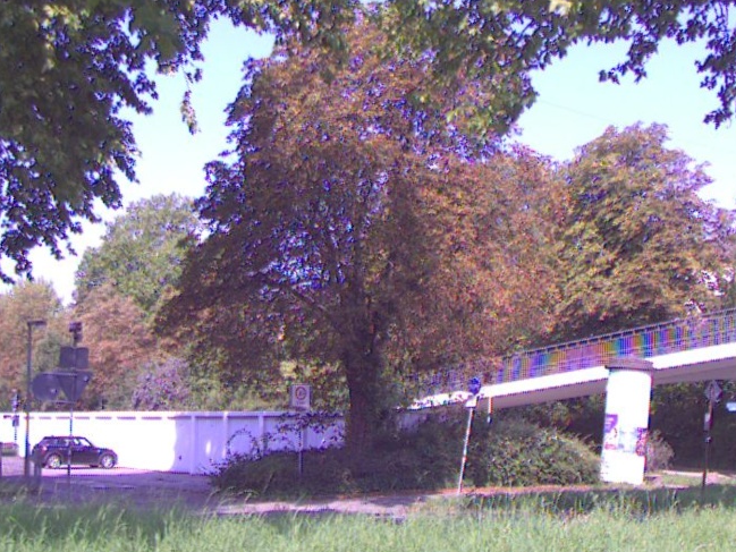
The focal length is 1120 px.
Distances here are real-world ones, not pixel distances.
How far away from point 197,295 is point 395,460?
703cm

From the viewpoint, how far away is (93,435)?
54270 mm

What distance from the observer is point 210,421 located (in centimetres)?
4428

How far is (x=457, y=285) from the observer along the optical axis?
31841 mm

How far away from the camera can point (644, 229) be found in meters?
51.0

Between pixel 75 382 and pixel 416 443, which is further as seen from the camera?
pixel 416 443

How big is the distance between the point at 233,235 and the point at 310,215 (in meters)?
2.55

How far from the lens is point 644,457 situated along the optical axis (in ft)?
141

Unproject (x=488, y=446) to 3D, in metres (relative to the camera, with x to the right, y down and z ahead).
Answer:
(3.48, 4.77, 32.52)

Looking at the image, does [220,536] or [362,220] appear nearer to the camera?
[220,536]

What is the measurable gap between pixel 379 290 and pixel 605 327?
1074 inches

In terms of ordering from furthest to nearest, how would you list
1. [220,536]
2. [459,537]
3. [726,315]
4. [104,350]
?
[104,350] → [726,315] → [459,537] → [220,536]

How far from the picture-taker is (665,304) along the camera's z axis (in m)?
49.9

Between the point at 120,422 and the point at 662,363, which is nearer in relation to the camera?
the point at 662,363

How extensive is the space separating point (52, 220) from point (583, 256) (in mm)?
32203

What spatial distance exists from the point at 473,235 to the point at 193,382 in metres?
32.7

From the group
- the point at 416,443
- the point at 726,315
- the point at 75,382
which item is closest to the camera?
the point at 75,382

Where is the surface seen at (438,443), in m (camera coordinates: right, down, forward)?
(2.01, 4.68, 32.20)

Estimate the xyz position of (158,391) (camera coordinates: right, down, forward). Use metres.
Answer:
(-11.21, 5.86, 58.56)

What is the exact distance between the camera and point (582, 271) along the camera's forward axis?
51.9 meters

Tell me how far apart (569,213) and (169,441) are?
23849mm

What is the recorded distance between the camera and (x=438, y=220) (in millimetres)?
32518

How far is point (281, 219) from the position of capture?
2986 cm
